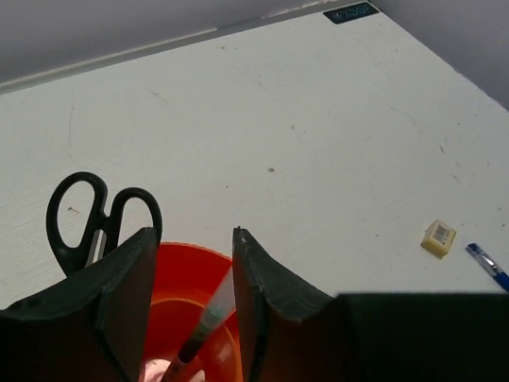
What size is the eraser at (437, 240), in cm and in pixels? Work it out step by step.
Real span: about 3.4 cm
Opposite edges: (430, 252), (447, 225)
Span in pixels = sqrt((447 - 430)^2 + (252 - 225)^2) = 32 px
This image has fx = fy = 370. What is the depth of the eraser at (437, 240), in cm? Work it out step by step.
Distance = focal length * real span / span in pixels = 370 * 3.4 / 32 = 39.3 cm
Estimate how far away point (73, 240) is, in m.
0.324
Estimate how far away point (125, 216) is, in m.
0.344
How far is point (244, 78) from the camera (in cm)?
47.3
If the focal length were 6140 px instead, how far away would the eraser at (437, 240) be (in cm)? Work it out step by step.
Distance = focal length * real span / span in pixels = 6140 * 3.4 / 32 = 652.4 cm
